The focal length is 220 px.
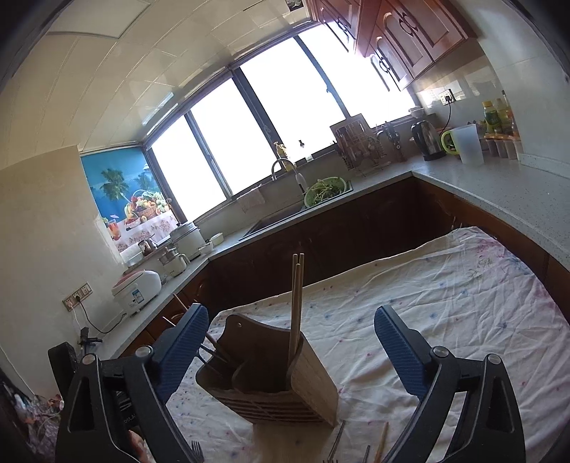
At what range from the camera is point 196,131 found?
185.8cm

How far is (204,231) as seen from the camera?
2088 mm

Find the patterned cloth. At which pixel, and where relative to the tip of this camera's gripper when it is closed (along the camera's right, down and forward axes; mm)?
[444, 295], offset (275, 54, 183)

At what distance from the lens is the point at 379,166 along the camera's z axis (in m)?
1.35

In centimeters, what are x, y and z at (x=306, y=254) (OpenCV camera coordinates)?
(10.1, 5.8, 131.5)

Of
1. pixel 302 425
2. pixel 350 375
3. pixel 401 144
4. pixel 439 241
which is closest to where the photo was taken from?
pixel 302 425

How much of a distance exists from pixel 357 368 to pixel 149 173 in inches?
101.06

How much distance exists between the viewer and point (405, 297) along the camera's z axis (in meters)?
0.37

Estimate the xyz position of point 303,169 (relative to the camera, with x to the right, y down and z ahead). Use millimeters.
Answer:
(109, -578, 1628)

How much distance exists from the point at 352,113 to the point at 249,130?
3.011 ft

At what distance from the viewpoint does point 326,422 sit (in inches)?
8.06

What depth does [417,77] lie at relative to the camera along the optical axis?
751 mm

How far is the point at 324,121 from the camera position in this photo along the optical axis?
63.30 inches

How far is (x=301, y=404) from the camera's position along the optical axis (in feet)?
0.62

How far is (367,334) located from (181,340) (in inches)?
13.29

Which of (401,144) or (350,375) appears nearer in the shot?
(350,375)

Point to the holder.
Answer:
(274, 385)

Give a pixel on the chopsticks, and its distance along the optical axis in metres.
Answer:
[295,302], 0.206 metres

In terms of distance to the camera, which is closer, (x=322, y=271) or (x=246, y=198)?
(x=322, y=271)

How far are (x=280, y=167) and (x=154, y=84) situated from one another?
1340 millimetres
